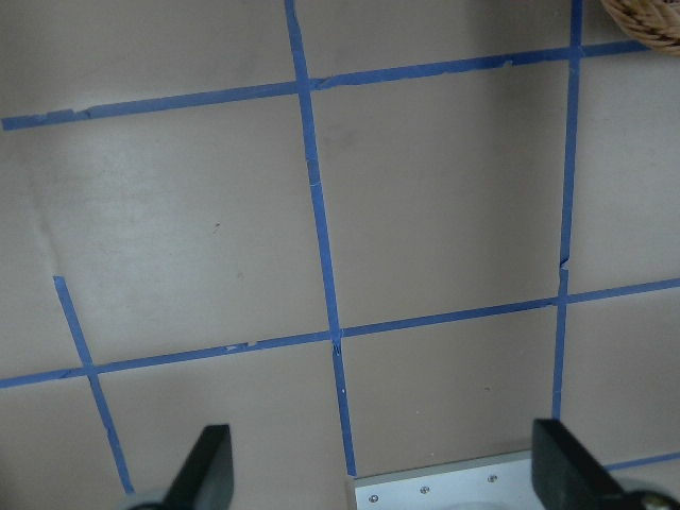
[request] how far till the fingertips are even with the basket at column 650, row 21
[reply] 21.6 cm
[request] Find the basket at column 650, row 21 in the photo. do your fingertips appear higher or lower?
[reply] Lower
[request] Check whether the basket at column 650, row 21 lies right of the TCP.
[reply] Yes
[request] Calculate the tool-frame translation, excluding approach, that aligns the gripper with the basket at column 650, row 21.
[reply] Right by 20.7 cm, up by 20.5 cm
